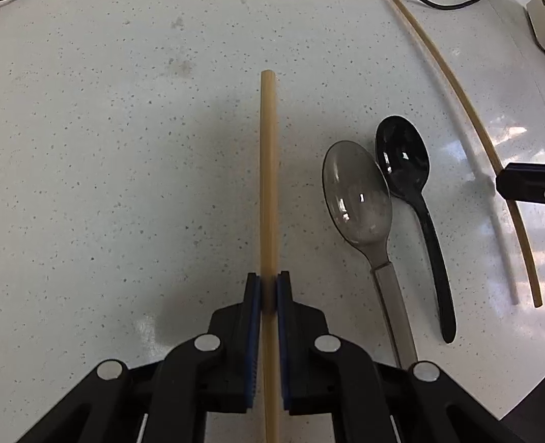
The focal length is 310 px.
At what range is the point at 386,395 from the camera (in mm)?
68

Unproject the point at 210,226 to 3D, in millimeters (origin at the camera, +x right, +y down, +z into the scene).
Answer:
(-28, 2, 139)

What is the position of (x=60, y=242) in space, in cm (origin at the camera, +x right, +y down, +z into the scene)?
(-10.3, 1.1, 12.7)

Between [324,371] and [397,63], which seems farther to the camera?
[397,63]

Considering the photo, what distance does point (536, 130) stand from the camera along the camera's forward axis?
182 mm

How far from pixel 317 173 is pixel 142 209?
8.5 cm

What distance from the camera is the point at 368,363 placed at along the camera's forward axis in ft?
0.236

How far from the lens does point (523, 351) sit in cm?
16.0

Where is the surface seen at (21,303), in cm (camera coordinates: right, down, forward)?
(-13.0, 4.4, 12.0)

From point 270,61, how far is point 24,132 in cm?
14.4

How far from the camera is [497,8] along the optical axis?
0.197 metres

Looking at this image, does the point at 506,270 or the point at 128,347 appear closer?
the point at 128,347

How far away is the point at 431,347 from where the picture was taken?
0.149m

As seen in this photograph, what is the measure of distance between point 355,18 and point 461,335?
20.6 centimetres

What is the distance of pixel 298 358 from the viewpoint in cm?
7.7

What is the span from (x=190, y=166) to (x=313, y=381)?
107 mm

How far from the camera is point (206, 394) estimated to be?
0.219 feet

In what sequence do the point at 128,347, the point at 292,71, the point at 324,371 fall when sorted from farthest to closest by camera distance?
the point at 292,71 → the point at 128,347 → the point at 324,371

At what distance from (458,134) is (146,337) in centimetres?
20.8

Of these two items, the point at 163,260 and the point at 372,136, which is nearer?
the point at 163,260

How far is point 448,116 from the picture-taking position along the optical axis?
0.543ft

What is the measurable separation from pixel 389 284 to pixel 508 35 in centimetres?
27.1

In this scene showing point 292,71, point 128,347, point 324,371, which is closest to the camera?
point 324,371
